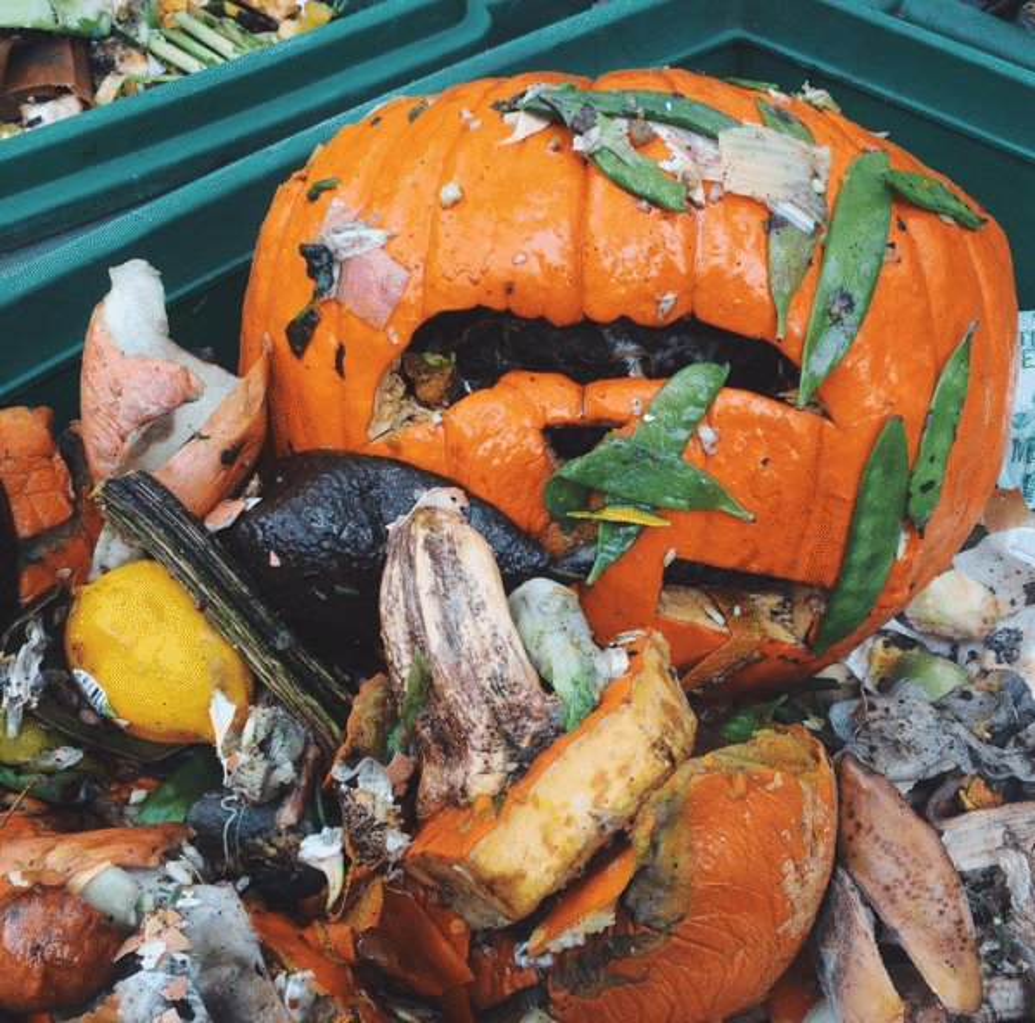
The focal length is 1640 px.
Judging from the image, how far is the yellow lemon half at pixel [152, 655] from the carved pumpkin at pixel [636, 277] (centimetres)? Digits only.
20.2
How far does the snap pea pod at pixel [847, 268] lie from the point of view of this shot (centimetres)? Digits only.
53.0
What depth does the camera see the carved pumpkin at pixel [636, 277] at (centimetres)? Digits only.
52.8
